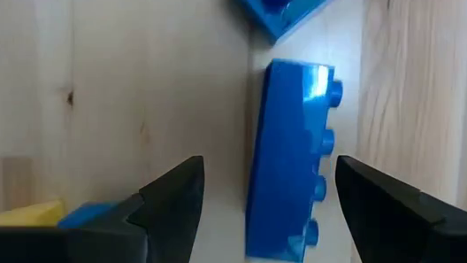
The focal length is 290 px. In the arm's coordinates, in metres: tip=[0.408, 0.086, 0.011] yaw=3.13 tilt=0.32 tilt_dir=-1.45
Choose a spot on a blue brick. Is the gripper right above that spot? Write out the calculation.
Blue brick: pixel (291, 163)
Spot straight below the gripper: (269, 168)
Gap right in the image ≈ 0.005 m
Gap up in the image ≈ 0.005 m
Image right, in the arm's axes = (cos(yaw), sin(yaw)) = (cos(3.13), sin(3.13)) = (-1.000, 0.012)
Image up, in the arm's axes = (-sin(yaw), cos(yaw)) = (-0.012, -1.000)
Move = gap right · image right + gap up · image up = 0.005 · (-1.000, 0.012) + 0.005 · (-0.012, -1.000) = (-0.005, -0.005) m
Target = tip + move = (0.408, 0.086) + (-0.005, -0.005) = (0.403, 0.081) m
Distance to move = √((-0.005)² + (-0.005)²) = 0.007 m
Lined up (within 0.02 m)? 0.007 < 0.02, so yes
